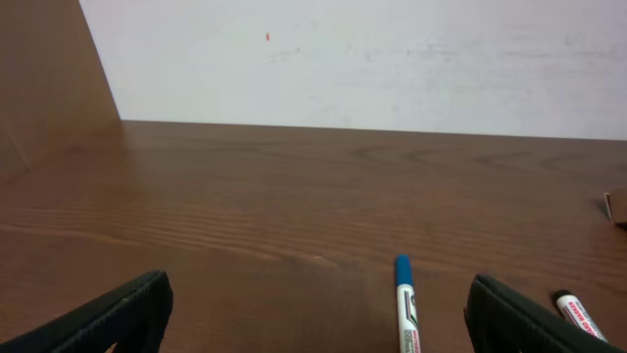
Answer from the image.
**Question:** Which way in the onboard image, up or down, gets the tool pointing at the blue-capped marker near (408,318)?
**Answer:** Down

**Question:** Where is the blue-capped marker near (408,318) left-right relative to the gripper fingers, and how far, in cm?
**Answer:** Right by 7.3 cm

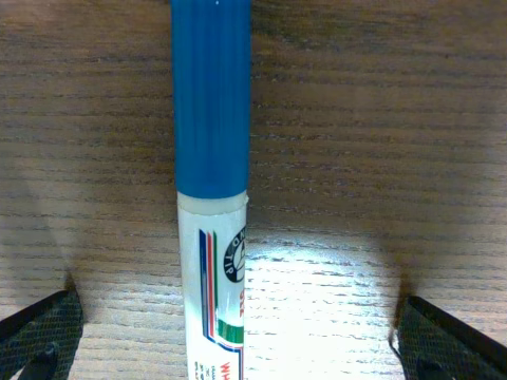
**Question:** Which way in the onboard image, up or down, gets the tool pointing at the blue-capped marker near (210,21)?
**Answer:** Up

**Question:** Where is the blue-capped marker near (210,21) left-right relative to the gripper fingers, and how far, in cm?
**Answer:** Left by 0.4 cm

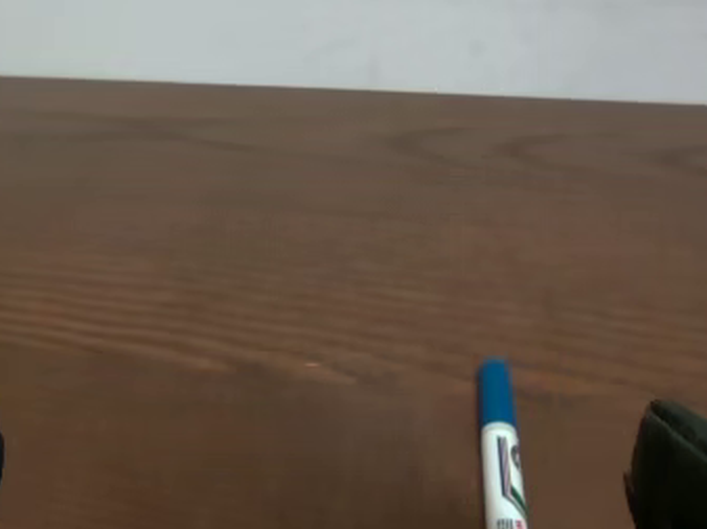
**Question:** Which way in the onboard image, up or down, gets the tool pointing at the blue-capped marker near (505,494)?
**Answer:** Down

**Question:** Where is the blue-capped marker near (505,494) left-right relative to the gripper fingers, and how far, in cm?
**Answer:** Right by 7.3 cm

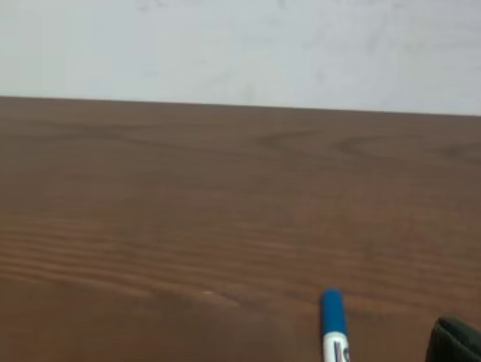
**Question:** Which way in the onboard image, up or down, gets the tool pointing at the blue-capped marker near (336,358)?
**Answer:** Down

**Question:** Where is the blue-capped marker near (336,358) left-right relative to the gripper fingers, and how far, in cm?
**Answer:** Right by 7.5 cm

